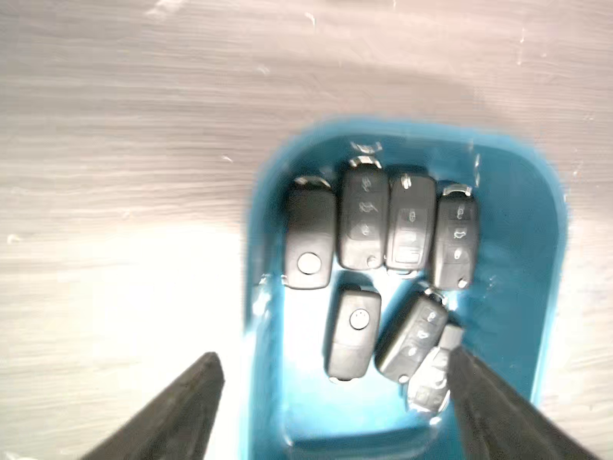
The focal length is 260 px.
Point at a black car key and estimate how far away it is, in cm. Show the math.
Location: (352, 339)
Endpoints: (342, 380), (362, 290)
Apparent size = √((362 − 342)² + (380 − 290)²) = 92 px
Real size ≈ 6.0 cm
Distance from the camera = focal length × real size / apparent size = 260 × 6.0 / 92 = 17.0 cm
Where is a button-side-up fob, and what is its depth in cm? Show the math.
Location: (365, 194)
Endpoints: (340, 215), (387, 217)
Apparent size = √((387 − 340)² + (217 − 215)²) = 47 px
Real size ≈ 3.0 cm
Distance from the camera = focal length × real size / apparent size = 260 × 3.0 / 47 = 16.6 cm
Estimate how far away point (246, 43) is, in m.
0.160
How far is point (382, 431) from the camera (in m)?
0.209
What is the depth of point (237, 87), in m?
0.162
